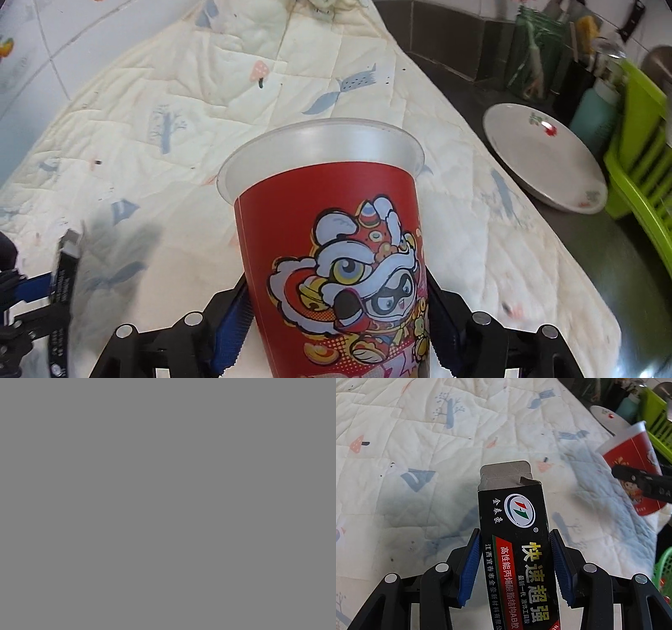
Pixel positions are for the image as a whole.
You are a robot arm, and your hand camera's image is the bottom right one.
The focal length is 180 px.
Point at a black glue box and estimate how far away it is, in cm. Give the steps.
Pixel: (518, 547)
Edges: (483, 555), (551, 545)
Size in pixels = sqrt((551 - 483)^2 + (555 - 545)^2) = 69 px
True size ≈ 4.2 cm
Depth = focal length * true size / size in pixels = 180 * 4.2 / 69 = 11.0 cm
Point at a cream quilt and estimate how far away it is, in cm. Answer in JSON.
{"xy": [413, 416], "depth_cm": 22.1}
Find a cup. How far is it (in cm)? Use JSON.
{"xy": [642, 454], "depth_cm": 18.1}
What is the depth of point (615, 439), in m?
0.200
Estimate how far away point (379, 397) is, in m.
0.181
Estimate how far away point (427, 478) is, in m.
0.218
